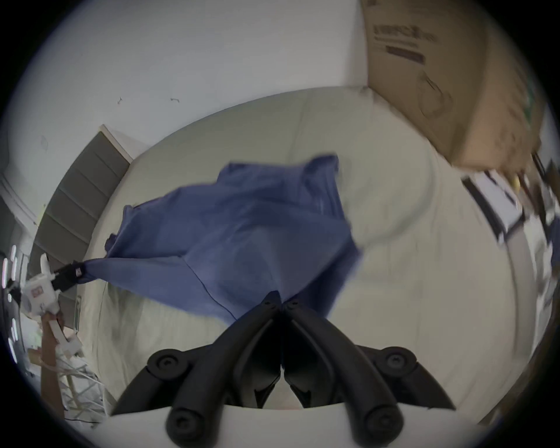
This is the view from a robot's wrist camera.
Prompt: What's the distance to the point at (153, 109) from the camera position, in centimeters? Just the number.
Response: 58

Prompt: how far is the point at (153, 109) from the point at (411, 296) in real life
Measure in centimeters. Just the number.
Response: 118

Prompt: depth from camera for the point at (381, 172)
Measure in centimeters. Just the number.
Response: 24

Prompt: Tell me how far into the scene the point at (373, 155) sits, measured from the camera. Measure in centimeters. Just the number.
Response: 27

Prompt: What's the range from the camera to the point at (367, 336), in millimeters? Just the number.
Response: 139

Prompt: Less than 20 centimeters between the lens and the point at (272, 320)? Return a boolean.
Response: true

